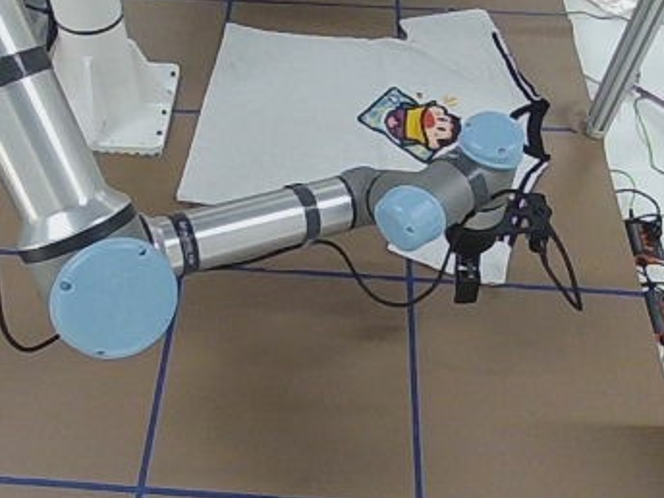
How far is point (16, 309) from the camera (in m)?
1.20
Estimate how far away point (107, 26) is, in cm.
127.7
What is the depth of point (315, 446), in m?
1.06
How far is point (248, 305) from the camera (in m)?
1.20
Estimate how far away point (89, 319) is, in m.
0.64
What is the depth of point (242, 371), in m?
1.13
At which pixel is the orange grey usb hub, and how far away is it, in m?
(645, 238), 1.379 m
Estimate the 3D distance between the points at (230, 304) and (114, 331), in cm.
55.6
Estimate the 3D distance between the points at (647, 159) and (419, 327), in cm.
76.4
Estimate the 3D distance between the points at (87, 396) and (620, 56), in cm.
110.2
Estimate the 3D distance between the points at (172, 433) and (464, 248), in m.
0.51
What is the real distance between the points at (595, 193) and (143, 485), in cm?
97.6
